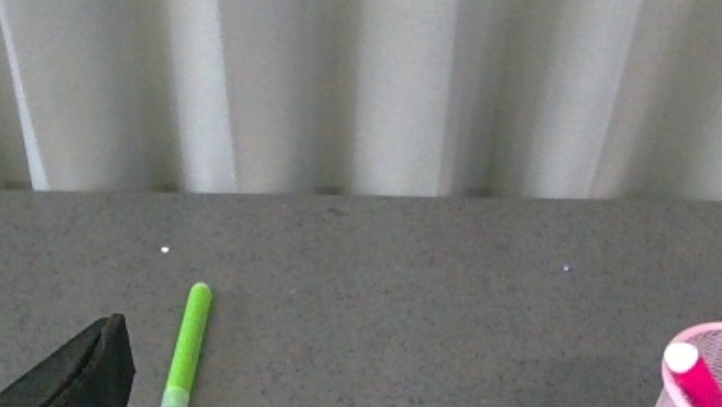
fingertip advance needed to reach the pink pen at x=692, y=377: 18.5 cm
L/R of the pink pen at x=692, y=377 w.r.t. gripper: Right
wrist frame vert delta from the gripper axis to the pink pen at x=692, y=377: 18.6 cm down
